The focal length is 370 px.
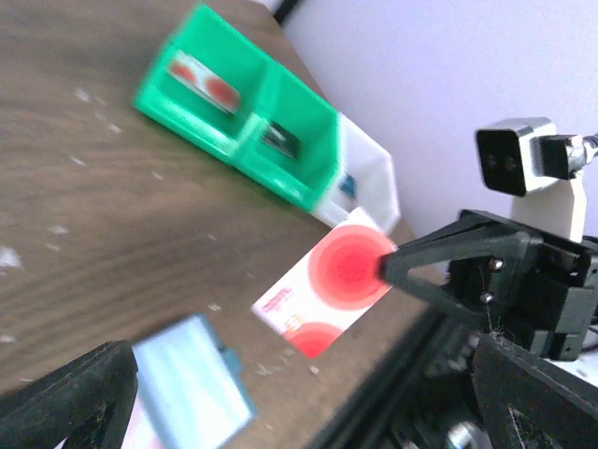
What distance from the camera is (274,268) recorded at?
43.0 centimetres

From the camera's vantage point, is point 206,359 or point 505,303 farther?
point 206,359

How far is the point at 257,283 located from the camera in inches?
15.88

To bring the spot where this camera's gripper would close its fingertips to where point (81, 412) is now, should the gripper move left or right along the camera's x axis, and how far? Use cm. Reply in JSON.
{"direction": "left", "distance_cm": 4.5}

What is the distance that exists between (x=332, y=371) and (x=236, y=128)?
0.31m

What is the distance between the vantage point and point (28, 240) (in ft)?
0.91

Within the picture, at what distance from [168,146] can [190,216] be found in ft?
0.30

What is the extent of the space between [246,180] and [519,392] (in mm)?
429

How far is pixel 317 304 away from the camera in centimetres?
21.8

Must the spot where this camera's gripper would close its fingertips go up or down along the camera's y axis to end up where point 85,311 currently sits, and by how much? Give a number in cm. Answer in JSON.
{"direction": "down", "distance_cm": 3.0}

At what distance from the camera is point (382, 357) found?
0.48 meters

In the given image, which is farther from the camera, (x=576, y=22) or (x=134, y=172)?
(x=576, y=22)

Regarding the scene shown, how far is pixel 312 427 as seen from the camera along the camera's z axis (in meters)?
0.36

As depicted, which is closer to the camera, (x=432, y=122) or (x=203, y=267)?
(x=203, y=267)

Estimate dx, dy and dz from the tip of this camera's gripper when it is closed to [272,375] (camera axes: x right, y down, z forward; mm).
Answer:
(-31, 111, 265)

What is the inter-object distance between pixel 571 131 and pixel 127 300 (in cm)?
67.6

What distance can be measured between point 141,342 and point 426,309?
47.0 cm

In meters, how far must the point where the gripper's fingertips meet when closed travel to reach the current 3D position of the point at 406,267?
0.13

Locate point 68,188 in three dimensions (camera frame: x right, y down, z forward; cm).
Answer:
(-20.6, -3.4, 31.9)

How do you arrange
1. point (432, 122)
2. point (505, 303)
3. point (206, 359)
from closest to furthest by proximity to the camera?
point (505, 303)
point (206, 359)
point (432, 122)

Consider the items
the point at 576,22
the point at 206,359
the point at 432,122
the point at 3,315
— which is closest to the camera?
the point at 3,315

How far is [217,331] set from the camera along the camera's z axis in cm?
34.4

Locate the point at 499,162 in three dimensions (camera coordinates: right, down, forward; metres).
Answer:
(0.123, -0.041, 0.227)

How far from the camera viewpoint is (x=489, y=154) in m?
0.23

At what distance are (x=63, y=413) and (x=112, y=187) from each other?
31.8 centimetres

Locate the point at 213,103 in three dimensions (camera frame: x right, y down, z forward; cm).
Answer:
(-12.2, -17.0, 49.9)

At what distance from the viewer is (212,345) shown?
30.9 centimetres
